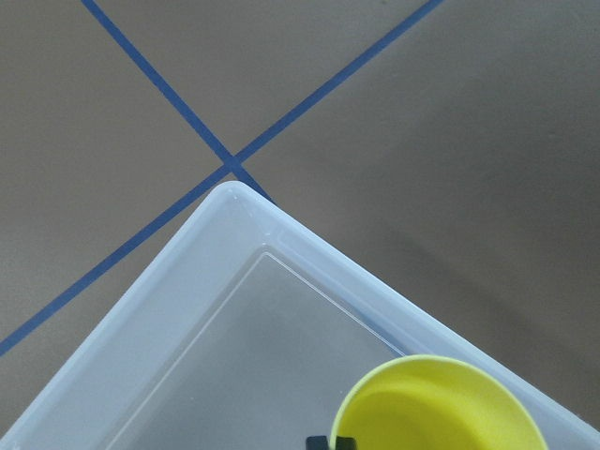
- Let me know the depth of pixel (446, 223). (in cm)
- About 34 centimeters.
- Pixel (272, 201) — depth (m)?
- About 0.36 meters.
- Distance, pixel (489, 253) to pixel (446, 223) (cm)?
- About 4 centimeters.
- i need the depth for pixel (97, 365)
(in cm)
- About 25 centimeters.
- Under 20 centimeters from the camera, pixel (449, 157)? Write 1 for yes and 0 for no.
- 0
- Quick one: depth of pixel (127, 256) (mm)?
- About 359 millimeters.
